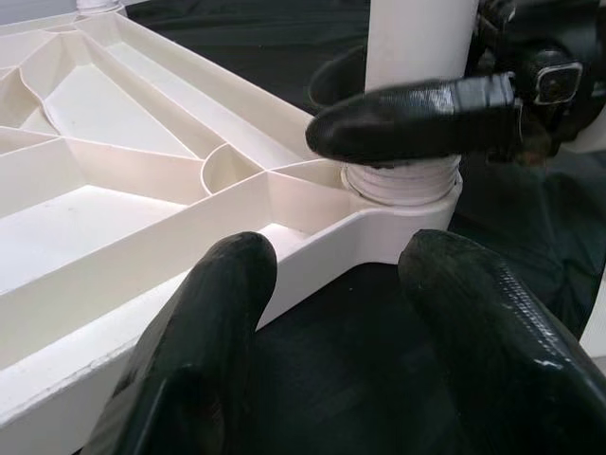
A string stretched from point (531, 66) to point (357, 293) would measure 9.9 centimeters.
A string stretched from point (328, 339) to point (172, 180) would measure 10.4 centimeters.
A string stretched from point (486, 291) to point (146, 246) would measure 11.4 centimeters.
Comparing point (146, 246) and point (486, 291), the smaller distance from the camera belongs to point (486, 291).
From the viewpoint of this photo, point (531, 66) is 11.2 centimeters away.
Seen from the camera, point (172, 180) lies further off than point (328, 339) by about 3.8 centimeters.
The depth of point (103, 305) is 13.8 centimeters.
